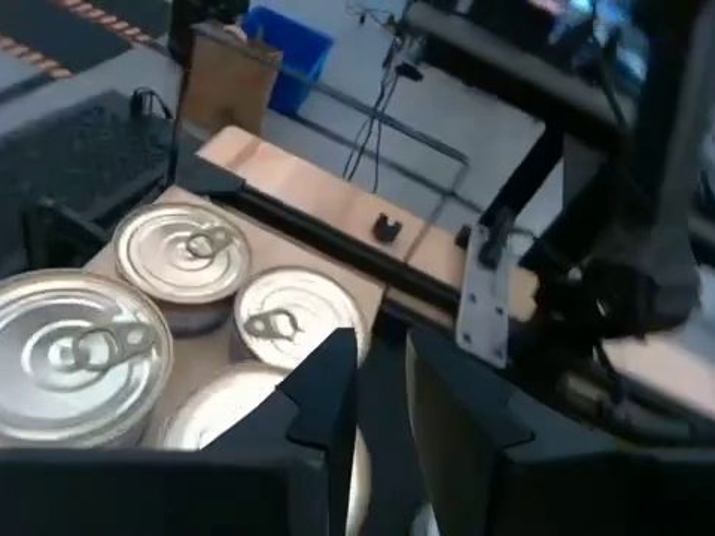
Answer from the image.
what sideways move puts the gripper in line with the tin near (48, 359)? In inches, please. Round it.
Answer:
5 to the left
how far in front of the tool tip is the tin near (48, 359), along the approach
In inches, please. Round it.
Answer:
3
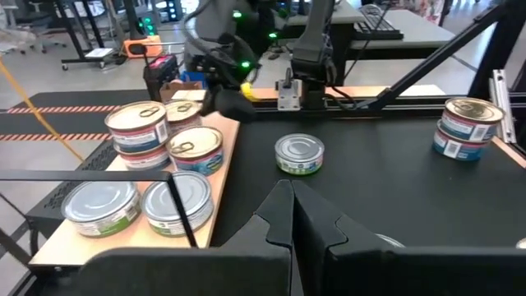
what sideways move puts the gripper in line with the tin near (136, 122)? In inches, please. Round it.
Answer:
8 to the left
how far in front of the tool tip is the tin near (136, 122), along the approach
In inches, please. Round it.
Answer:
11
